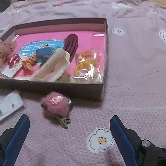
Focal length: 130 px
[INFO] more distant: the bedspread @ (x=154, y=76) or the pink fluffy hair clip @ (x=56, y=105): The bedspread.
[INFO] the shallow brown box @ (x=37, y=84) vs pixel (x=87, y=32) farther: Pixel (x=87, y=32).
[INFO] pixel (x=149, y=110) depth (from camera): 167 millimeters.
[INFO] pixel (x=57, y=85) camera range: 179 millimeters.
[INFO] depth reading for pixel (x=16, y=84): 197 millimeters.
